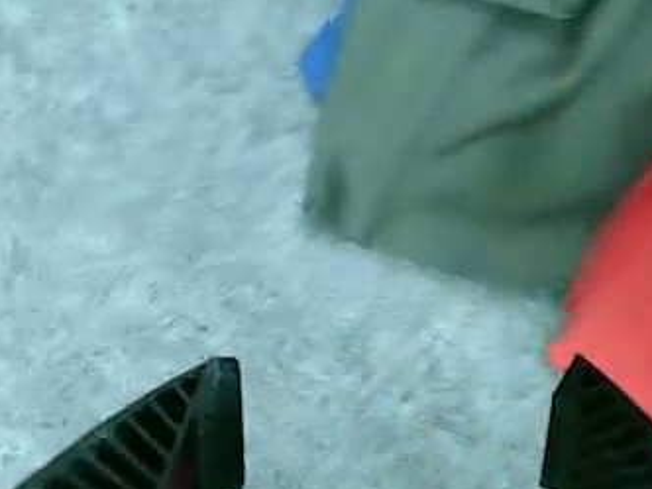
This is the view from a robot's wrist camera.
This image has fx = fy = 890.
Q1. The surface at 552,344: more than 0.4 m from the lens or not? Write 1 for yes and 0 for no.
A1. 0

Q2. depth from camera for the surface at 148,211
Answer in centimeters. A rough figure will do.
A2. 22 cm

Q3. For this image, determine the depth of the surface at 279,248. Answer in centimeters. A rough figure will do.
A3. 23 cm

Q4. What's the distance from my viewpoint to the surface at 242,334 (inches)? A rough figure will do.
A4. 9 in

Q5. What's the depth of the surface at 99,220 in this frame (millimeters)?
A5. 222 mm

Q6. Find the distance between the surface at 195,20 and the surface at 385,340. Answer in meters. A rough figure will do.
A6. 0.10 m

